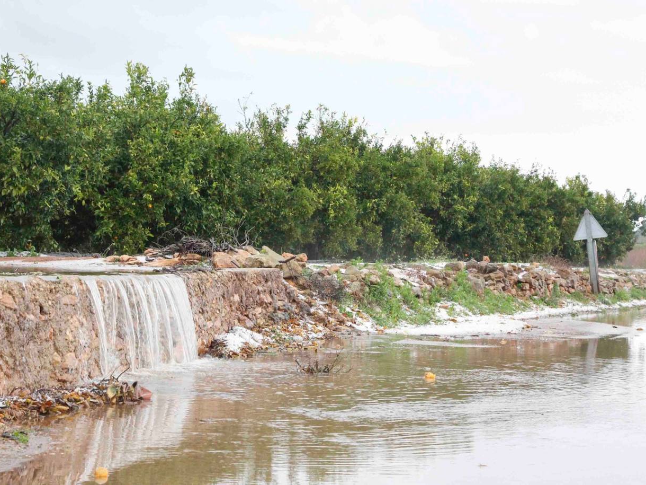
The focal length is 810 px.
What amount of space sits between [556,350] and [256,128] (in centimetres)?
1681

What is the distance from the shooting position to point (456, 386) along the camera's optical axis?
10734mm

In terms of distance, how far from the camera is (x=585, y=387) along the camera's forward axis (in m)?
11.0

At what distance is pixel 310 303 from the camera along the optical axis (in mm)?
17205

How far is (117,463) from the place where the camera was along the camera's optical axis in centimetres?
661

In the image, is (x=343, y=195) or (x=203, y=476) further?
(x=343, y=195)

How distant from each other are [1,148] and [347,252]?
15.0 m

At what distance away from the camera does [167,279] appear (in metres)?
12.4

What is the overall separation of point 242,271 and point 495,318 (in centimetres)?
858

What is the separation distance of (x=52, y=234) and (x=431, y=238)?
17.5m

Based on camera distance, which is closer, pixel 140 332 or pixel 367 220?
pixel 140 332

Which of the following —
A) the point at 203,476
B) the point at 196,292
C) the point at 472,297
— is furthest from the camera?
the point at 472,297

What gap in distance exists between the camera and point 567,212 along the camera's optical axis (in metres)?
42.6

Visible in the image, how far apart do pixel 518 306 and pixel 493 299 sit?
1.14m

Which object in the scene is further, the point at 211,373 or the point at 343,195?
the point at 343,195

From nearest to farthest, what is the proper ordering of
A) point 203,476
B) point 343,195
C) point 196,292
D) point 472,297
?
1. point 203,476
2. point 196,292
3. point 472,297
4. point 343,195

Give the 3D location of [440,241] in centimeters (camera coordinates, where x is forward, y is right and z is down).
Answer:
(3663, 536, -2)

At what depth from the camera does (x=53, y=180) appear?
1875cm

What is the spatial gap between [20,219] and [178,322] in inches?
336

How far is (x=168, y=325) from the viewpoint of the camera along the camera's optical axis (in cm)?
1192

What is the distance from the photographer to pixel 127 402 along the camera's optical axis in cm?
901

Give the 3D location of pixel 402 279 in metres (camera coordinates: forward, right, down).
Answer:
(20.90, 2.05, 0.95)

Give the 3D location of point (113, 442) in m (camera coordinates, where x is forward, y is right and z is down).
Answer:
(7.28, -1.89, 1.81)
